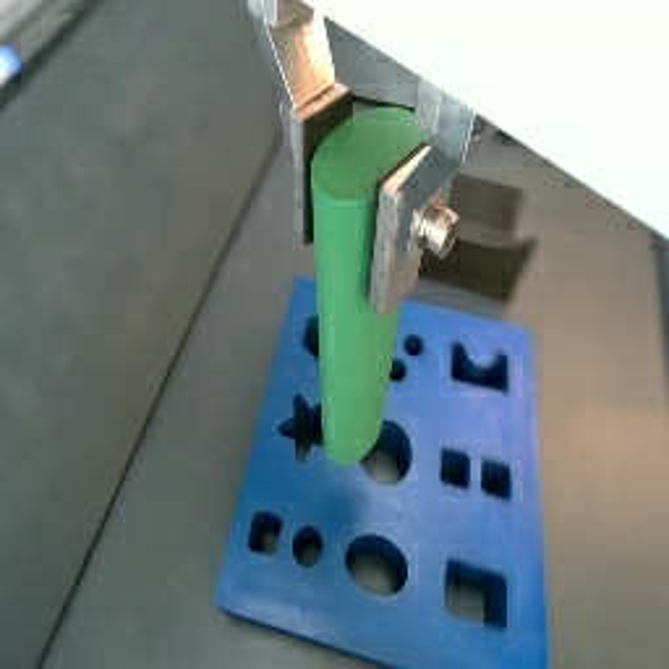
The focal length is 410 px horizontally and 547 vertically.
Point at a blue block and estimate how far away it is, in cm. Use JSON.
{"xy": [442, 563], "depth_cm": 29.6}
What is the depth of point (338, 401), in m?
0.200
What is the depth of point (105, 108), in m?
0.401
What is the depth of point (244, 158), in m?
0.519
